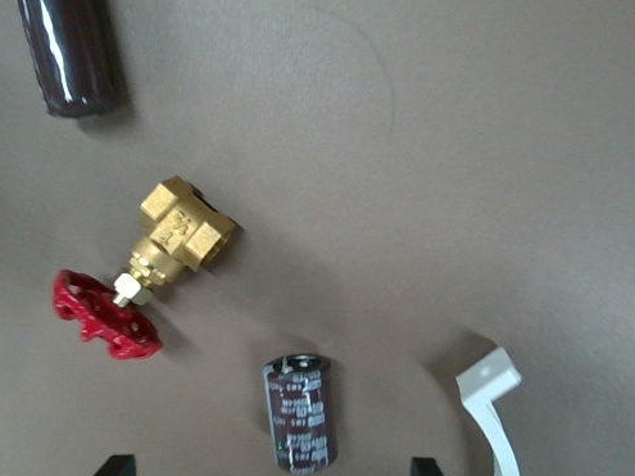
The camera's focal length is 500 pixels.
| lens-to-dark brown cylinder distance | 19.4 centimeters |
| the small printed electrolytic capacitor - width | 2.7 centimeters |
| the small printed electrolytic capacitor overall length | 5.3 centimeters |
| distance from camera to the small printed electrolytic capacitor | 21.4 centimeters |
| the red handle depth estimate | 20.6 centimeters |
